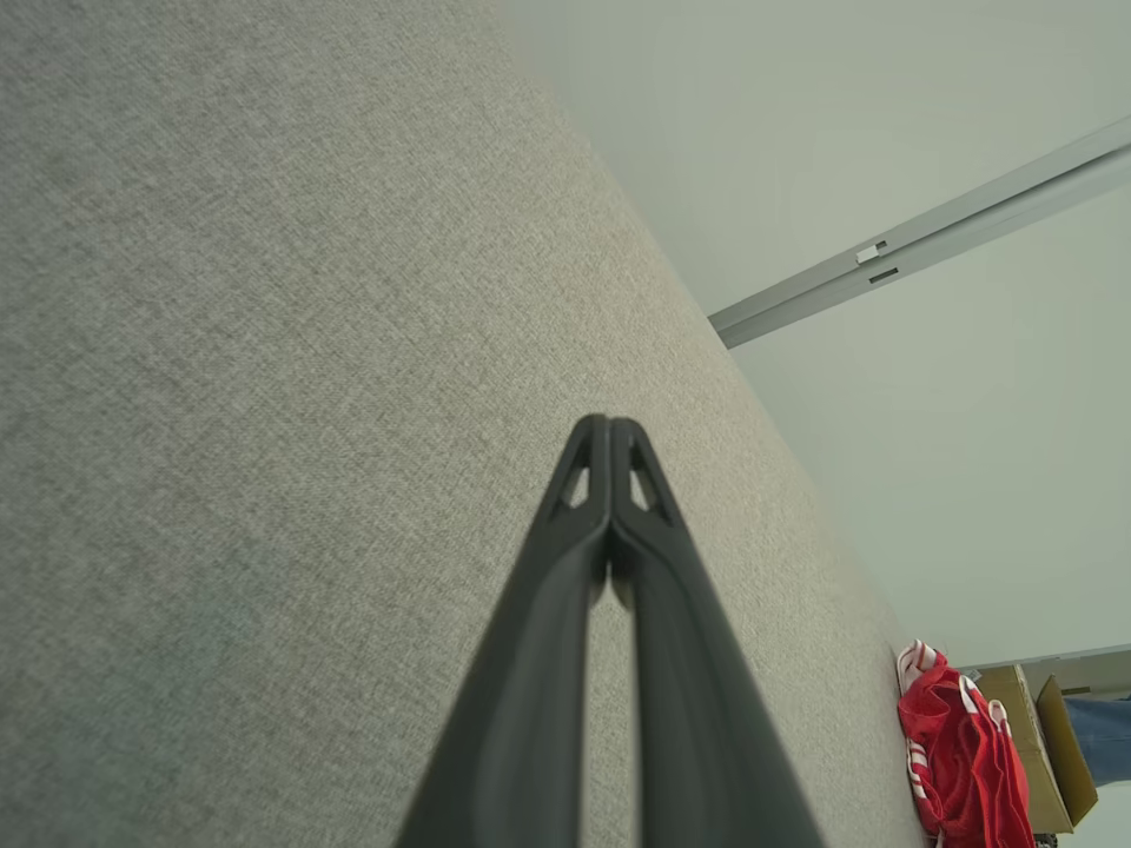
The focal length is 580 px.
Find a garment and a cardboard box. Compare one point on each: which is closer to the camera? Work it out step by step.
Garment: pixel (961, 753), depth ≈ 41.1 cm
Cardboard box: pixel (1037, 730), depth ≈ 103.4 cm
Depths: 41.1 < 103.4
Closer to the camera: garment
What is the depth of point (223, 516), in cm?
12.4
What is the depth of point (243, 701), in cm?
11.6
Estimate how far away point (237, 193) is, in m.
0.148
